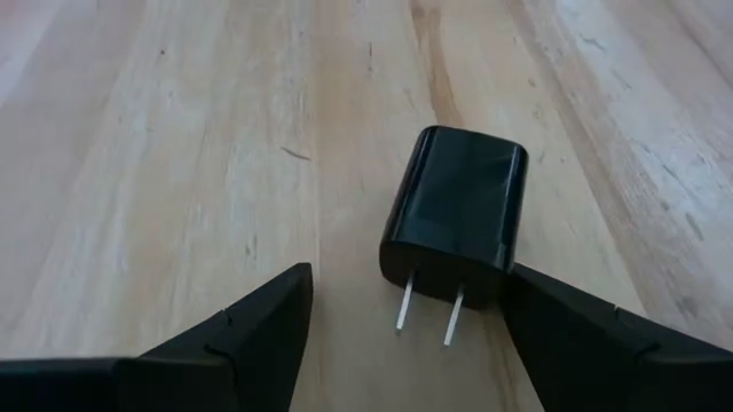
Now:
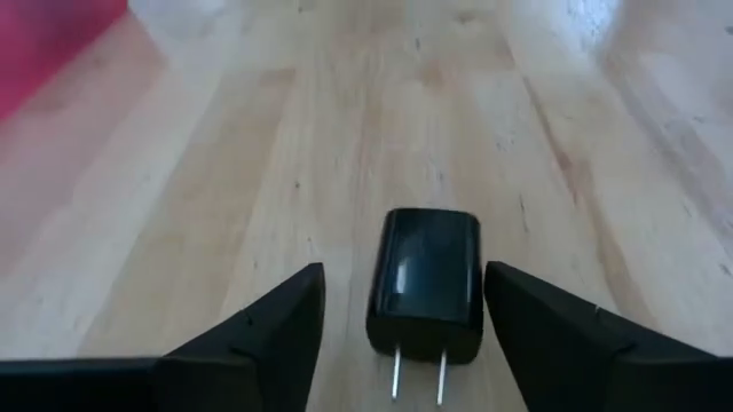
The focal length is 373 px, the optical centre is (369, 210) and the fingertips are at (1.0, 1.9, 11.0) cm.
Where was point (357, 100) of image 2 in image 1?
out of view
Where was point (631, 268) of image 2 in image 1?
[455, 93]
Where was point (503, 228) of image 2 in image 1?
[348, 72]
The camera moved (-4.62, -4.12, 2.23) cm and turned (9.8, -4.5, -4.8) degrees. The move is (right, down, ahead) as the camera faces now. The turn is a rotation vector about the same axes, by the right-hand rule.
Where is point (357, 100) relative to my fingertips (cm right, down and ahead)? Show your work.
Match in image 1: out of view, so can't triangulate
Depth by eye: about 21.8 cm
Right of the camera = (x - centre x) * depth / focal length = (357 - 369) * 21.8 / 373 = -0.7 cm
Down from the camera = (y - centre y) * depth / focal length = (100 - 210) * 21.8 / 373 = -6.4 cm
Offset = (right, down, depth) - fingertips = (-0.7, -6.4, 21.8) - (1.0, 1.9, 11.0) = (-1.7, -8.3, 10.8) cm
Is that point where the fingertips would close? no
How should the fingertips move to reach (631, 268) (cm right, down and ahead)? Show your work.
Match in image 1: (455, 93)
Lens distortion: small
With the camera's turn undone = (455, 93) rotated by (-9.8, 4.5, 4.8) degrees = (490, 167)
Parallax in x = 490 - 631 = -141 px
Pixels from centre = 490 - 369 = 121 px
Depth = (focal length * move right - pixels from centre * move ahead) / parallax = (373 * (-4.62) - 121 * 2.23) / (-141) = (-1723.26 - 269.83) / (-141) = -1993.09 / (-141) = 14.1 cm
Right of the camera: about 10.1 cm
Down from the camera: about 2.2 cm
Offset = (right, down, depth) - fingertips = (10.1, 2.2, 14.1) - (1.0, 1.9, 11.0) = (9.1, 0.3, 3.1) cm
Is that point where the fingertips would close? no
